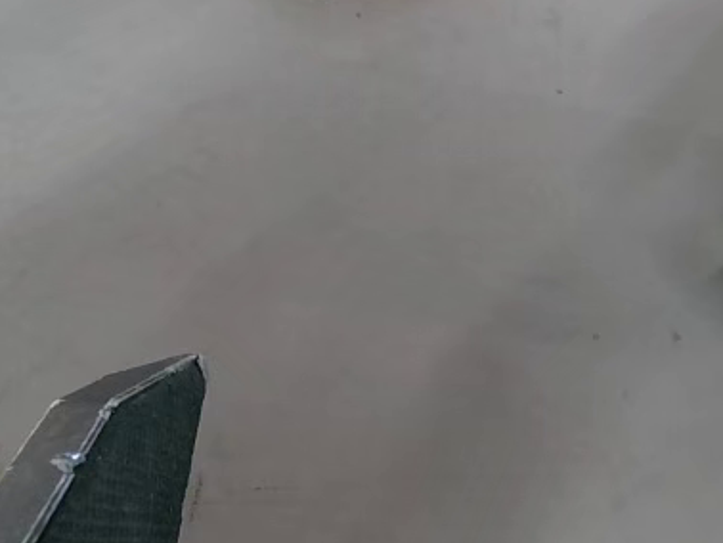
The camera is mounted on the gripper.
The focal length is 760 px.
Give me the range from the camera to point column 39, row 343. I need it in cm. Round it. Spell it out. Seventeen centimetres
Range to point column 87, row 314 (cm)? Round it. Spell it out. Seventeen centimetres
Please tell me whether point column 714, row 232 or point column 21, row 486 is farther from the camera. Point column 714, row 232
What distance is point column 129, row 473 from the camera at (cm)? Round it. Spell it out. Eight centimetres
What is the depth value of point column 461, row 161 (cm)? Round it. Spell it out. Twenty-one centimetres
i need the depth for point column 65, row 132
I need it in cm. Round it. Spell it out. Twenty-one centimetres
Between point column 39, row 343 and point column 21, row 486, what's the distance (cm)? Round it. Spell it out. Eleven centimetres
